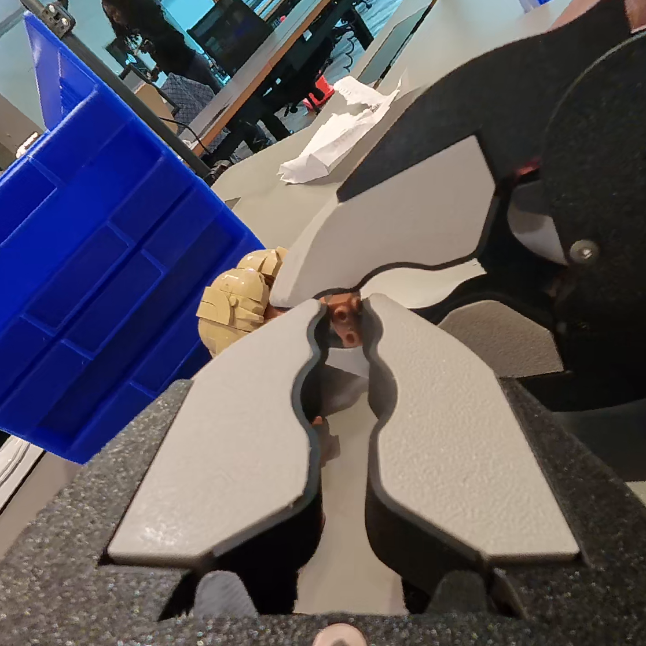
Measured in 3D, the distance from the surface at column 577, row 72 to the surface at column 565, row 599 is 92 millimeters.
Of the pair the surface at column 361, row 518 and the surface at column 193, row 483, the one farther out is the surface at column 361, row 518.
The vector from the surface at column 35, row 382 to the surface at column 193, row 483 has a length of 279 millimeters.
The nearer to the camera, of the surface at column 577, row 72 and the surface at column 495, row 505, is the surface at column 495, row 505.
